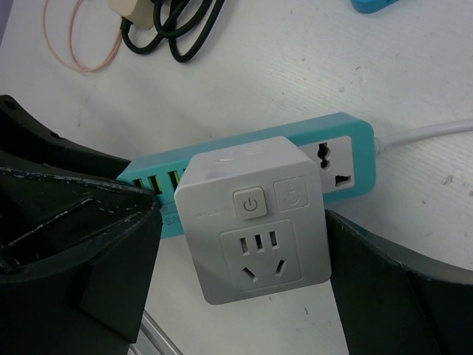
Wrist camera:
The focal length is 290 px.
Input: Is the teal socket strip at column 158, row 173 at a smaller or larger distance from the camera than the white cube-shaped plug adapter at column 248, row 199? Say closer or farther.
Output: farther
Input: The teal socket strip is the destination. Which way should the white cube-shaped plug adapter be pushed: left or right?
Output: left
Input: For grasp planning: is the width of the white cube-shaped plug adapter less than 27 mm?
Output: no
